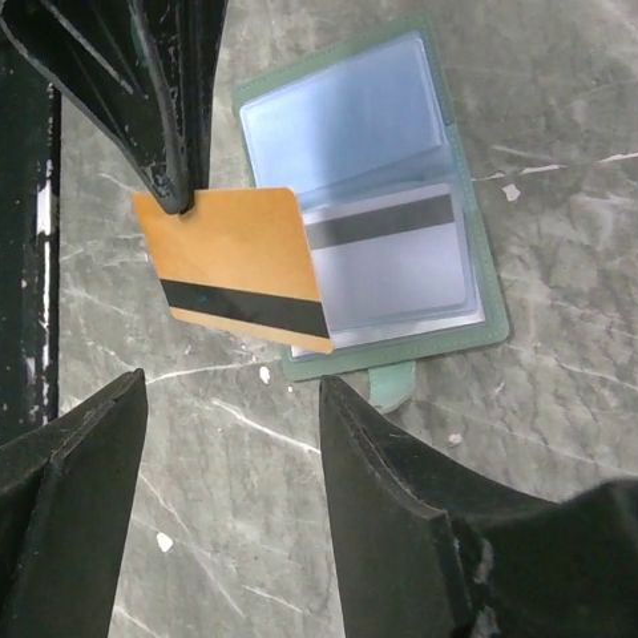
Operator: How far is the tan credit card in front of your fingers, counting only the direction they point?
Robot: 5.5 cm
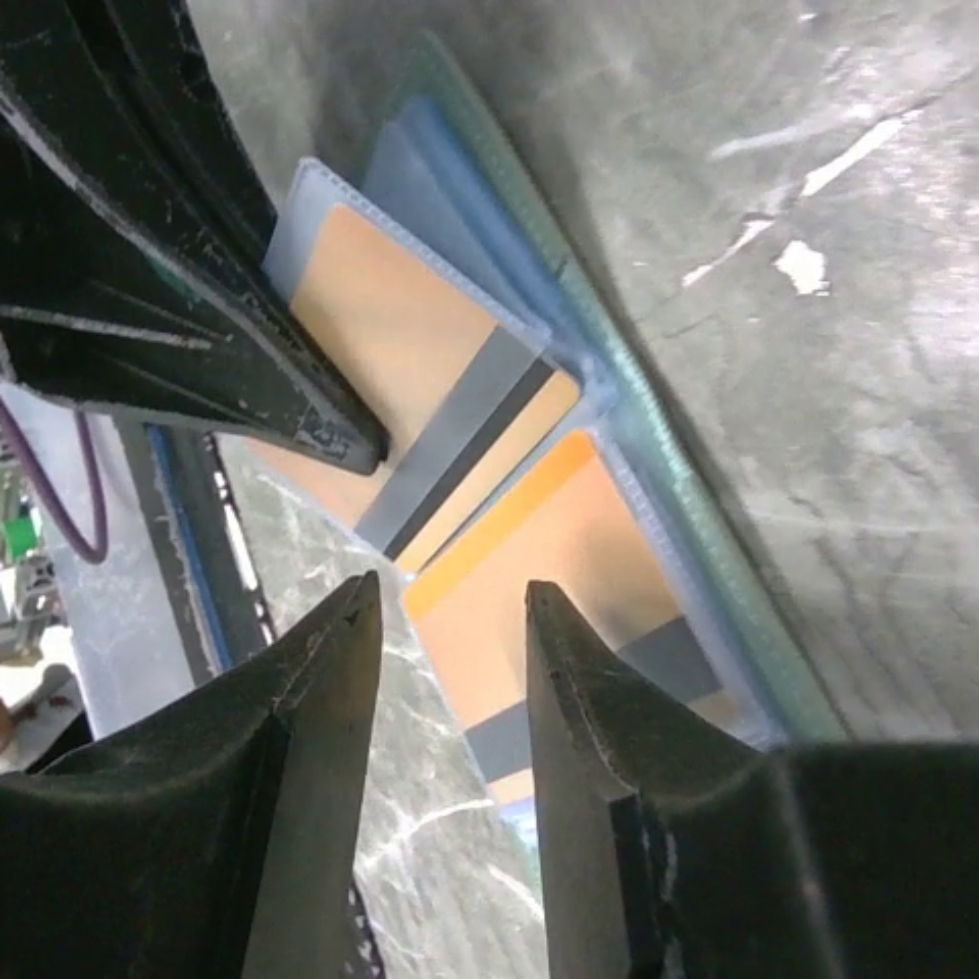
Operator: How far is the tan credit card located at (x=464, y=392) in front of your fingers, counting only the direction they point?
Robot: 3.9 cm
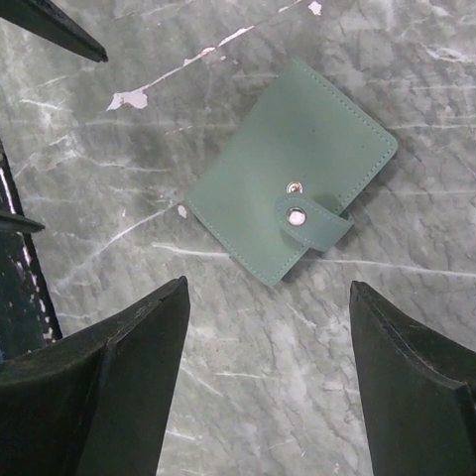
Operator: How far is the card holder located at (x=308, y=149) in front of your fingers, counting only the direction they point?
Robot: 9.8 cm
